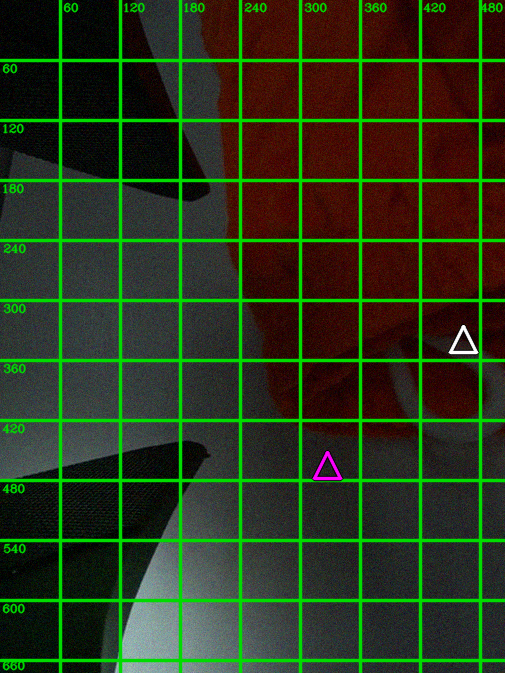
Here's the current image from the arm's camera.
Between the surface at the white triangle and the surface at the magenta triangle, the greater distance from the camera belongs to the surface at the magenta triangle.
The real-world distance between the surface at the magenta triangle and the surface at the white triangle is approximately 6.9 cm.
